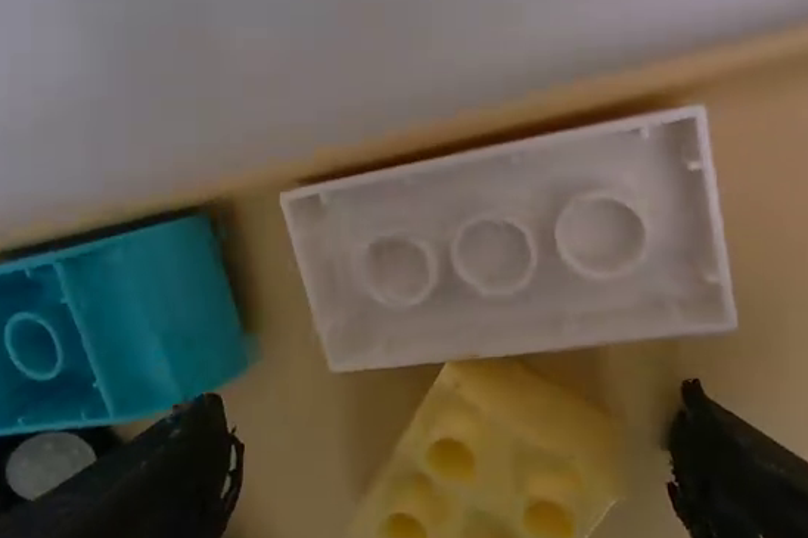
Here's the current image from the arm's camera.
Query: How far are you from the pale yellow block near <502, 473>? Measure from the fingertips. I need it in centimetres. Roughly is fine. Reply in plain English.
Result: My estimate: 1 cm.
